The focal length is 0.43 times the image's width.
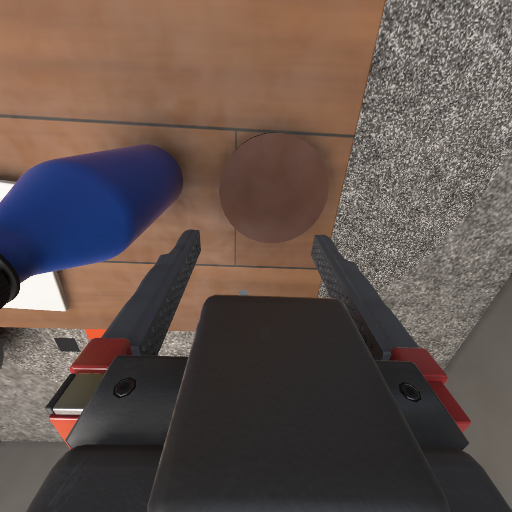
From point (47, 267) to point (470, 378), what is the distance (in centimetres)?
213.5

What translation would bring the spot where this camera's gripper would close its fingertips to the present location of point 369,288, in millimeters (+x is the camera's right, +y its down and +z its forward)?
(53, 25, -59)

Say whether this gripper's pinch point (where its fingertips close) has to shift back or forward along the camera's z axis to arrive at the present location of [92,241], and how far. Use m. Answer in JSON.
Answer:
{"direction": "back", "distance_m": 0.061}

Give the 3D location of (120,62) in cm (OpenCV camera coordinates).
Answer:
(-10.4, -14.9, 17.9)

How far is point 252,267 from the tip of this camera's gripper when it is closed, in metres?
0.106

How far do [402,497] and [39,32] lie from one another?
0.294 meters

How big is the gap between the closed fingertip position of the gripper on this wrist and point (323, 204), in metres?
0.089

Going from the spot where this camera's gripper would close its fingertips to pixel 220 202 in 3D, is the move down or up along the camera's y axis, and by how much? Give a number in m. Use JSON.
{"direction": "up", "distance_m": 0.040}

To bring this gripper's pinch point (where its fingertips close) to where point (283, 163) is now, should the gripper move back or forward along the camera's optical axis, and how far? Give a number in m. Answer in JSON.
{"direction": "forward", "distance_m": 0.031}

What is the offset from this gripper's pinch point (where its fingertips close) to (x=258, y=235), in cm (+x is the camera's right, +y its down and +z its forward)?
(0.2, -1.1, 6.4)

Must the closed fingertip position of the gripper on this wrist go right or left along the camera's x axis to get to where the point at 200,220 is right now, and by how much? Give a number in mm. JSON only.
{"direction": "left", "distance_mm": 59}

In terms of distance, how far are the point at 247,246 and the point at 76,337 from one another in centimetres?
170.3

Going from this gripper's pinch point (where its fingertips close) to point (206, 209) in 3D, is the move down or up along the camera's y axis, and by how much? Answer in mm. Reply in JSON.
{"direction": "up", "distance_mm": 38}

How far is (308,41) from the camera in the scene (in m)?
0.175

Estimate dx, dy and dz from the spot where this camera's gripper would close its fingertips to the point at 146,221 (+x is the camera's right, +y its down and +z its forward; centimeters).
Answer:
(-7.0, -1.2, -2.3)

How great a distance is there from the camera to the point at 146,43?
174 mm

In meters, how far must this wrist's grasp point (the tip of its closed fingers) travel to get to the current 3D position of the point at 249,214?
0.061

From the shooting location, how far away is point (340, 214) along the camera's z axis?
42.56 inches

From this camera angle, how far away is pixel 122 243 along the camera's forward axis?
125 millimetres

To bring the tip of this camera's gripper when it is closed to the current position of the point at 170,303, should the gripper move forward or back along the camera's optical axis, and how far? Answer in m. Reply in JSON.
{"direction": "back", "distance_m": 0.065}
